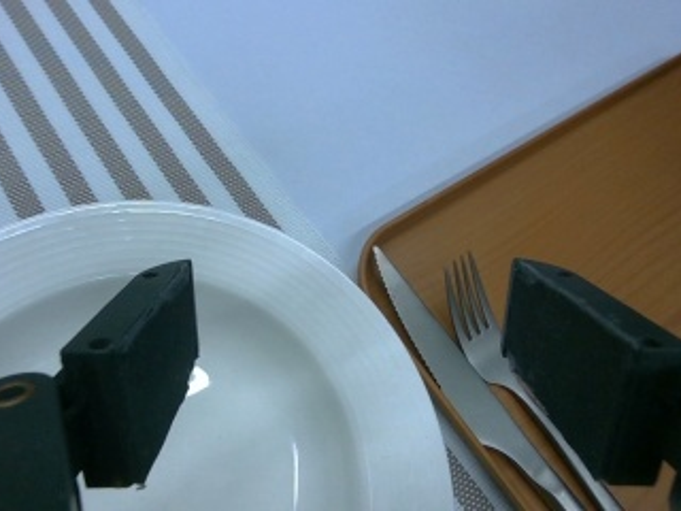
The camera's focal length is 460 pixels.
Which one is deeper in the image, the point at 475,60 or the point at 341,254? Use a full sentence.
Between the point at 341,254 and the point at 475,60, the object deeper in the scene is the point at 475,60.
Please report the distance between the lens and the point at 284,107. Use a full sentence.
The image puts the point at 284,107 at a depth of 28.0 cm.
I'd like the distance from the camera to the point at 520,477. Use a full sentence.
In this image, the depth of the point at 520,477 is roughly 20.4 cm.
